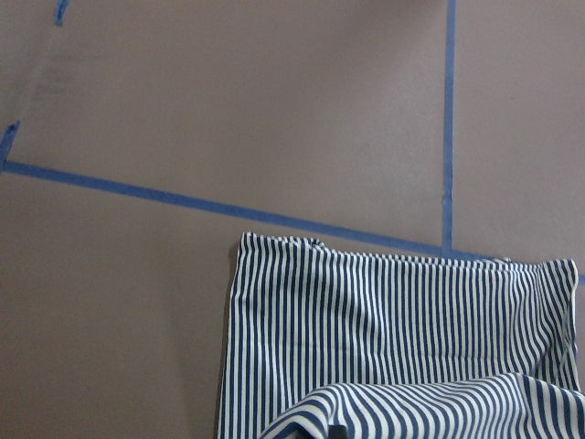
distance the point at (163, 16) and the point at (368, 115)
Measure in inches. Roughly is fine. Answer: 9
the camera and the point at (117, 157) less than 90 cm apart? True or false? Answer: True.
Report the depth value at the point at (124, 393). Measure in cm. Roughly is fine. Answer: 32
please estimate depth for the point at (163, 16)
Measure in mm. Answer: 425
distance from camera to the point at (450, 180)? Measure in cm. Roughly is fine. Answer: 42
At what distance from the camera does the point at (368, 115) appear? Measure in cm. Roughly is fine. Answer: 43
